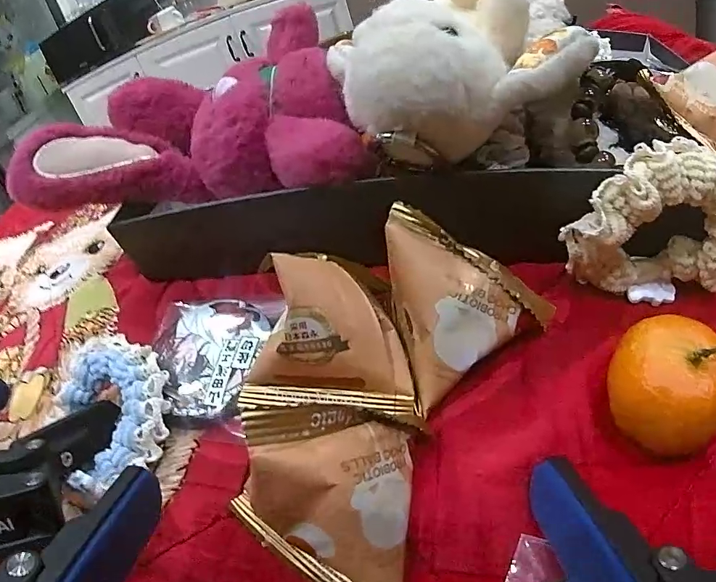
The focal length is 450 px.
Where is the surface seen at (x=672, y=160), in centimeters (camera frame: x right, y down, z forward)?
(9.4, -4.2, 10.5)

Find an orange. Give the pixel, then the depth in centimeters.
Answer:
[670,384], 8.9 centimeters

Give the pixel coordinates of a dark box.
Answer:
(435, 209)

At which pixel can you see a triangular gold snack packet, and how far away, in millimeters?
(336, 504), 87 millimeters

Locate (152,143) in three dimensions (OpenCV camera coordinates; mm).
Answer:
(-103, -77, 202)

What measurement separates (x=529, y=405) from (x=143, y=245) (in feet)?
0.57

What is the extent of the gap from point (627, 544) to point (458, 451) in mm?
59

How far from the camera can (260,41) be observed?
139.6 centimetres

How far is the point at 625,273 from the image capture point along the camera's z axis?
13.4cm

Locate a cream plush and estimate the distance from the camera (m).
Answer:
[431,69], 0.118 m

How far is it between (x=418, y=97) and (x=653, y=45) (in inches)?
10.25

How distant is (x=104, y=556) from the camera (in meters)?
0.07

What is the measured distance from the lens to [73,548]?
63 millimetres

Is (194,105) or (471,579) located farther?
(194,105)

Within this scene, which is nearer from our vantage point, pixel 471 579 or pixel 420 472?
pixel 471 579

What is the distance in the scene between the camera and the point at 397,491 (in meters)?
0.10

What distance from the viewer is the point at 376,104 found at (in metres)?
0.13

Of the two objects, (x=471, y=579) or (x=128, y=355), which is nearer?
(x=471, y=579)

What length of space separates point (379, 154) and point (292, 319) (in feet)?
0.21

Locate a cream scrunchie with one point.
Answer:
[663,221]

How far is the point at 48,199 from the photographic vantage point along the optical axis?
17.7 cm

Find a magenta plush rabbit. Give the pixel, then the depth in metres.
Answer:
(228, 134), 0.180 metres

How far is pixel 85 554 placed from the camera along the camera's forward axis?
0.06 meters
